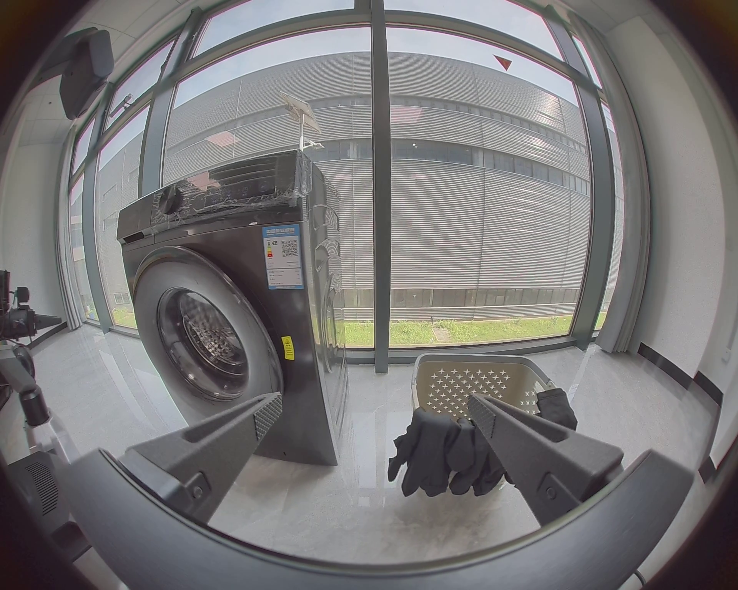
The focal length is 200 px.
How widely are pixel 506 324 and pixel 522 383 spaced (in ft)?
2.326

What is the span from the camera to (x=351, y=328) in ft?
3.568

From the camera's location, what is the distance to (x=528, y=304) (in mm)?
1049

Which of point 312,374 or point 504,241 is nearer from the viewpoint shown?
point 312,374

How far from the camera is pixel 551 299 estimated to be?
3.400 feet

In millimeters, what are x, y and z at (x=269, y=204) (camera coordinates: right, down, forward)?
(-161, -146, 283)

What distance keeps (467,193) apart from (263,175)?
3.099 feet

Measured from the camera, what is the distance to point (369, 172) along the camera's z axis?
853 millimetres

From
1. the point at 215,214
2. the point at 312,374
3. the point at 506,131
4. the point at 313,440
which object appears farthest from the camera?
the point at 506,131

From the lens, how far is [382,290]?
0.868 m

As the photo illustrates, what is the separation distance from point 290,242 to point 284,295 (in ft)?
0.307

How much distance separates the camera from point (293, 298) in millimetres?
340

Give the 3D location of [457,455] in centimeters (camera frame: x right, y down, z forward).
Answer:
(17.1, 31.3, 30.5)

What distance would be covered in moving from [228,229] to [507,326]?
4.610 feet

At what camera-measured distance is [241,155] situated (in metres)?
0.815

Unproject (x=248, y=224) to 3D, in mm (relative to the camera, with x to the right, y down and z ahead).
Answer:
(-206, -120, 297)

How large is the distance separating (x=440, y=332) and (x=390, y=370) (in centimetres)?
36.1

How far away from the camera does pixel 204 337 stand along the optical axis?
462 mm

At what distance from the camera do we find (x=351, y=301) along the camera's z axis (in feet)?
3.409

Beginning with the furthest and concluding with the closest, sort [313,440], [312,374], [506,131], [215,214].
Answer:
[506,131]
[313,440]
[312,374]
[215,214]

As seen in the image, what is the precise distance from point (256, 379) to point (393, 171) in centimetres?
96.8

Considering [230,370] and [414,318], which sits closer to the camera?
[230,370]
